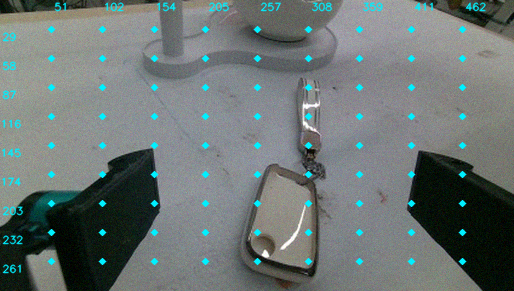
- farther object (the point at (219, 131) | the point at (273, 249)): The point at (219, 131).
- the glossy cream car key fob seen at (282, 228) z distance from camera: 14.9 cm.
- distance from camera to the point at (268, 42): 31.0 cm.
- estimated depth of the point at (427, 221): 7.5 cm.
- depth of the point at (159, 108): 22.3 cm.
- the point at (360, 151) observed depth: 22.2 cm.
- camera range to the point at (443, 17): 56.9 cm.
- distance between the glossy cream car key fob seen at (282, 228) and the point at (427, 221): 8.5 cm.
